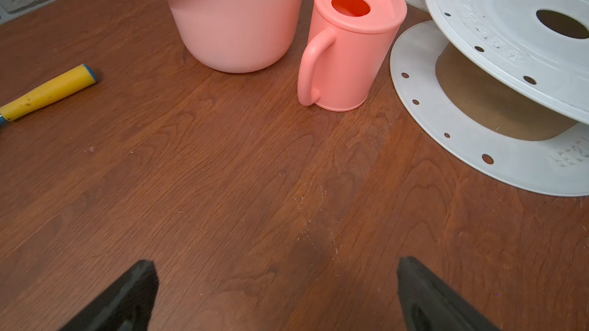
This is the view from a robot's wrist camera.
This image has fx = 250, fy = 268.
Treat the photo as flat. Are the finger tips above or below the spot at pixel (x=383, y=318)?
above
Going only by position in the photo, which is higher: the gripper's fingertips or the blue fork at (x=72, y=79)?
the blue fork at (x=72, y=79)
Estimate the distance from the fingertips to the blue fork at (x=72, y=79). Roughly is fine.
about 14 inches
